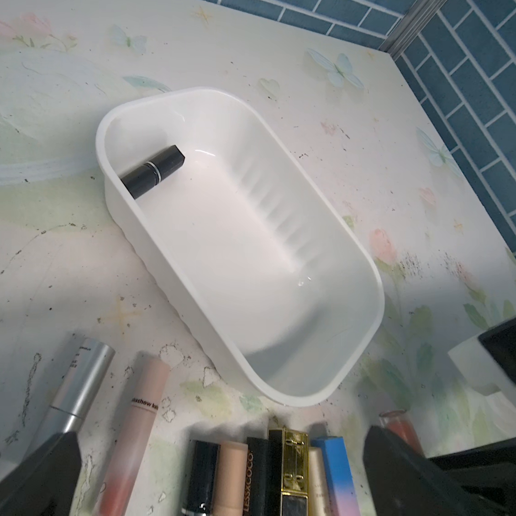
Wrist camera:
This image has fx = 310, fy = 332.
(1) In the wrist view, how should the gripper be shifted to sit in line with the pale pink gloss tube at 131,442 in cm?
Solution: Left: 5.7 cm, down: 9.8 cm
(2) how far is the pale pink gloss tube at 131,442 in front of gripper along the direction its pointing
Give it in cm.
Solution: Approximately 6.5 cm
